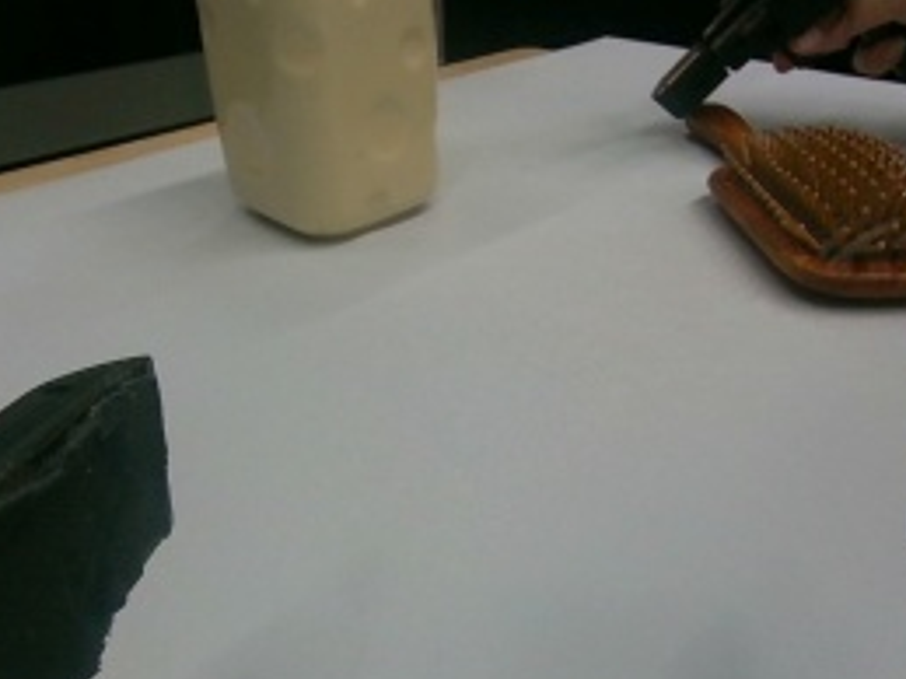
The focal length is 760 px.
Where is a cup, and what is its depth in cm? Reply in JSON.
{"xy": [316, 12], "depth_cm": 28.9}
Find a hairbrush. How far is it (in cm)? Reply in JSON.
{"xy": [858, 222], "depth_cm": 29.5}
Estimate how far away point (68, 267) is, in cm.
33.2
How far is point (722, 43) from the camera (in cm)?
42.9
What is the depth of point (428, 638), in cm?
17.3
